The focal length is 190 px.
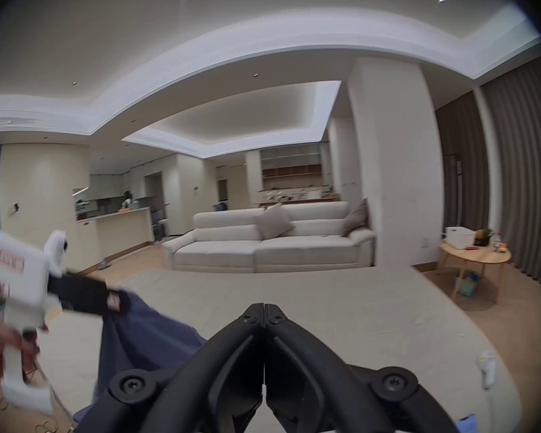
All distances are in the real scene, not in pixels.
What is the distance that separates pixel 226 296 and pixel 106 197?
21.757ft

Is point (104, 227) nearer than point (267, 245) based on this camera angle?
No

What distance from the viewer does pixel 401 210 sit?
1.597 m

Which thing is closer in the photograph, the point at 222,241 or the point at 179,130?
the point at 222,241

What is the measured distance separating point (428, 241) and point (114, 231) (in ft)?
17.322

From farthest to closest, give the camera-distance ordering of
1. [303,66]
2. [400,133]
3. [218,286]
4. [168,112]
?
[168,112], [303,66], [400,133], [218,286]

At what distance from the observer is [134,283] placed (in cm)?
103.2

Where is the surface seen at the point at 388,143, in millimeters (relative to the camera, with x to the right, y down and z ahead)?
(1141, -711, 1527)

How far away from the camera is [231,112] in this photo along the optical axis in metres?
3.468

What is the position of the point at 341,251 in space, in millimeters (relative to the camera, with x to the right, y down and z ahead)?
(746, 363, 1889)

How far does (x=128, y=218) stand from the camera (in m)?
3.556

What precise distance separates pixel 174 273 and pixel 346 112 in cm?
377.2

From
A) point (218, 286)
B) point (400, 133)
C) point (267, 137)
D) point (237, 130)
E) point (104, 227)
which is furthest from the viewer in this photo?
point (267, 137)

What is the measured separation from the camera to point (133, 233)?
370.1cm

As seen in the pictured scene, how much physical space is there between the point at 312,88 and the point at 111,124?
331.9 centimetres

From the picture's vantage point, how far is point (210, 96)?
2153 mm

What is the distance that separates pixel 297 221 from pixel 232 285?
1.683 metres

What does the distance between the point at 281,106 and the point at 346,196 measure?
2.225 m

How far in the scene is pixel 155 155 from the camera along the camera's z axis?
14.617ft

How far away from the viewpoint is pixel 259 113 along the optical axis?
3.686m

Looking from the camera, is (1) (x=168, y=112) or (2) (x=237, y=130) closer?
(1) (x=168, y=112)

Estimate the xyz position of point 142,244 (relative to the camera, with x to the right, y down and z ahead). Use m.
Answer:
(-3.186, 0.661, 3.977)

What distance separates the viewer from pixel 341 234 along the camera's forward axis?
2.206 m
